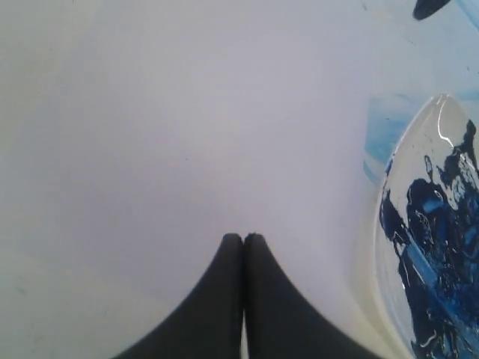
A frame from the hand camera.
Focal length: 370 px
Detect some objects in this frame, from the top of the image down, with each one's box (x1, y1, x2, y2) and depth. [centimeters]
- white plate: [375, 95, 479, 359], 27.5 cm
- dark blue paint: [379, 120, 479, 359], 29.0 cm

